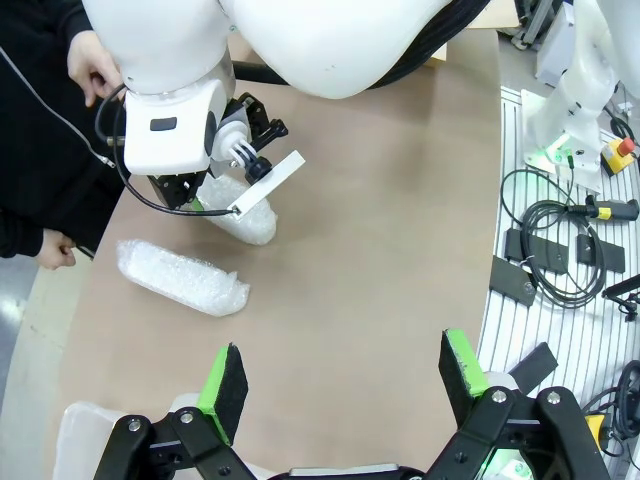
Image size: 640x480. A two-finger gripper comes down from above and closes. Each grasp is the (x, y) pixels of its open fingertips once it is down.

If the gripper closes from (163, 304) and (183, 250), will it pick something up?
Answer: Yes

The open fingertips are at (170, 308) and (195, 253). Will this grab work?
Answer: Yes

